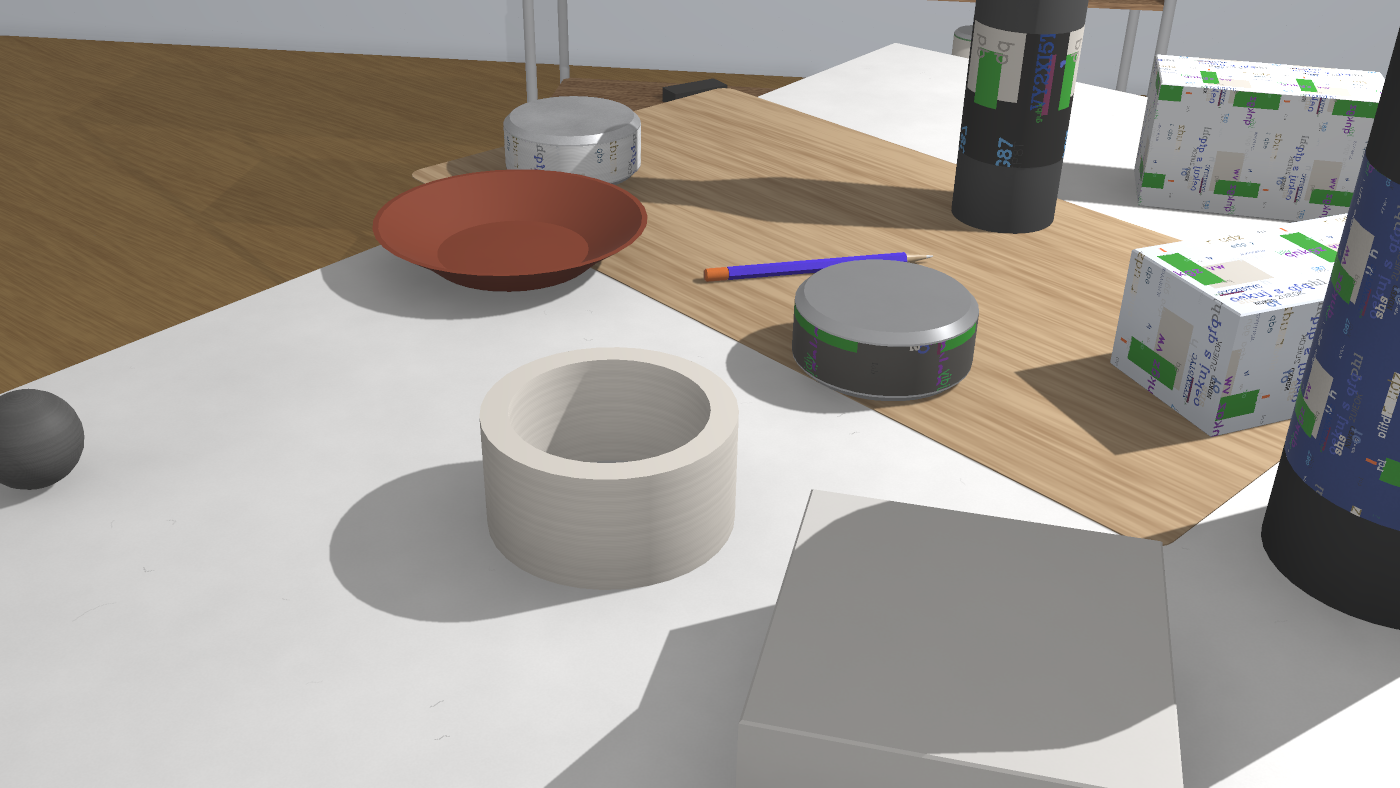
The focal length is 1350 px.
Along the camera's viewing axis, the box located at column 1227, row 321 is 56.5 centimetres out.
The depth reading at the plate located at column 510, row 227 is 76.3 centimetres.
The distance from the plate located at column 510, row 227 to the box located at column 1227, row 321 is 38.8 centimetres.
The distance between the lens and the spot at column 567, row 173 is 78.6 centimetres.
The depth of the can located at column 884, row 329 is 59.5 centimetres.
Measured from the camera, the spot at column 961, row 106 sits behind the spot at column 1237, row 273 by 38.8 centimetres.
